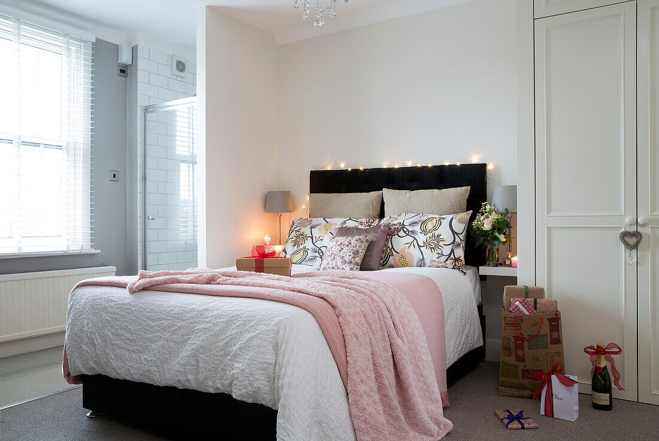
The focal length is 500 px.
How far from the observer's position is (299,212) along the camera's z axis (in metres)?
4.74

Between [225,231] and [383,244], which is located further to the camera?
[225,231]

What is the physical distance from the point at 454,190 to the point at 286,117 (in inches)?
74.2

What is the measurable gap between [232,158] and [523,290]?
8.42 feet

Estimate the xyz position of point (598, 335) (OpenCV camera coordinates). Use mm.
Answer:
(1527, 649, 2852)

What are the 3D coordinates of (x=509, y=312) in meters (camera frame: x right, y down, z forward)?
(1.03, 0.52, 2.88)

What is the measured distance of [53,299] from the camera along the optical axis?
4.15 metres

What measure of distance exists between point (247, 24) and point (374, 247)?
2457 millimetres

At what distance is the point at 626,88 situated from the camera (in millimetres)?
2771

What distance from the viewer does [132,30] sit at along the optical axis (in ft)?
15.6

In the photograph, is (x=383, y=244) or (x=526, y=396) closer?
(x=526, y=396)

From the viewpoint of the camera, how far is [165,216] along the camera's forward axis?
15.2 ft

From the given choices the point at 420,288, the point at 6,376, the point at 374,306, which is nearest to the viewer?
the point at 374,306

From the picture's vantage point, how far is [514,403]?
2746 mm

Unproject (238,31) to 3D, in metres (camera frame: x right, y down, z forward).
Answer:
(-0.80, -1.66, 4.41)

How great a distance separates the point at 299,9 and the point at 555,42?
7.30 feet

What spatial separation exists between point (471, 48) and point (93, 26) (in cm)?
334

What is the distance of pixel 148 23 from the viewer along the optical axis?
180 inches

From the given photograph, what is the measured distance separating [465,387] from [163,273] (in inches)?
73.5

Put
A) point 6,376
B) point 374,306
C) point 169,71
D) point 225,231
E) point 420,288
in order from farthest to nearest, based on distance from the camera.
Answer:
1. point 169,71
2. point 225,231
3. point 6,376
4. point 420,288
5. point 374,306

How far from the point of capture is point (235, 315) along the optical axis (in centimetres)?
200

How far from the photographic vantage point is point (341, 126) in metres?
4.48

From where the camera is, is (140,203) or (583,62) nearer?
(583,62)
